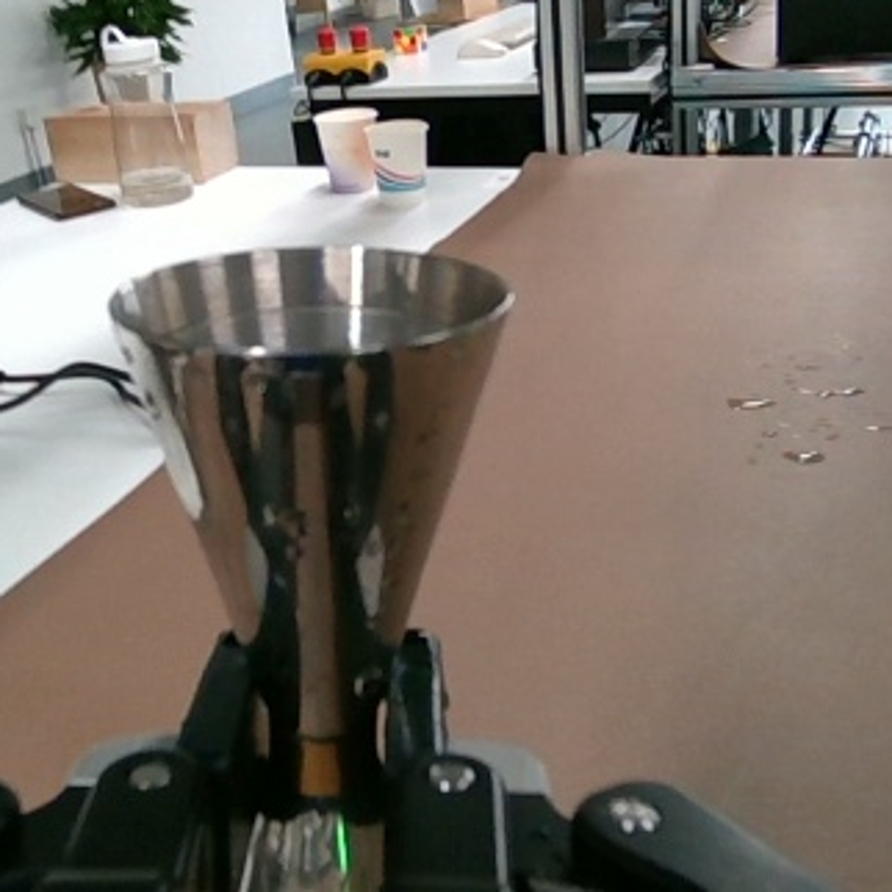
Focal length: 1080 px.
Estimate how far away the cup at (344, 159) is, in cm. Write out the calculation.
Real span ≈ 9.6 cm
Opposite edges: (344, 109), (344, 192)
Span in pixels = 192 − 109 = 83 px
Depth = focal length × real span / span in pixels = 1080 × 9.6 / 83 = 124.9 cm
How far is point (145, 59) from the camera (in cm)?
125.3
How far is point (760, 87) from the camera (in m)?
1.678
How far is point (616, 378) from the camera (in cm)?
70.4
